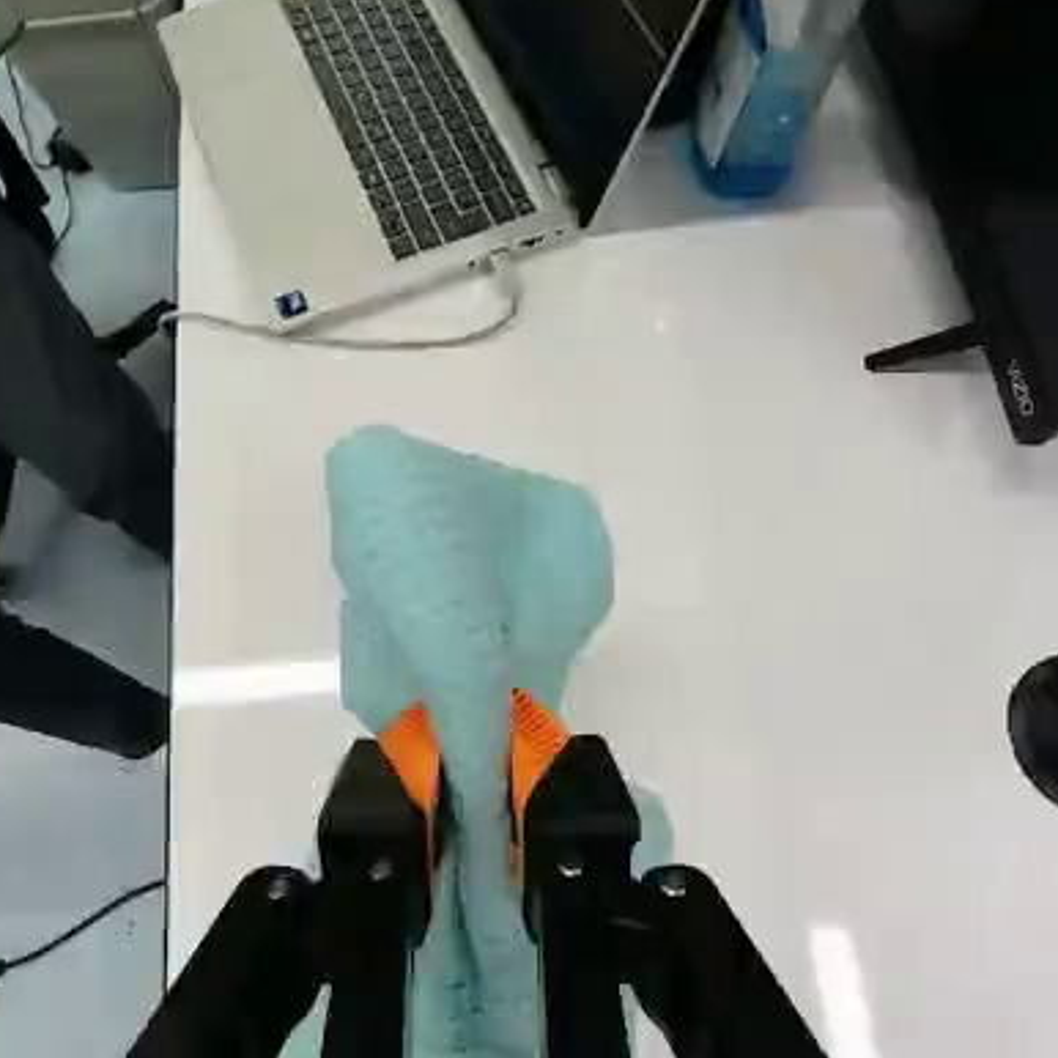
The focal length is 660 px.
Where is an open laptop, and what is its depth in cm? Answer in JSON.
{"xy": [404, 116], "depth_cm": 46.8}
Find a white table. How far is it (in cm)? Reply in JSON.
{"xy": [842, 555], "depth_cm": 38.3}
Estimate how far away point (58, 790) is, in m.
1.12
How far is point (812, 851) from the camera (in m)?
0.34
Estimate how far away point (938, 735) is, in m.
0.35
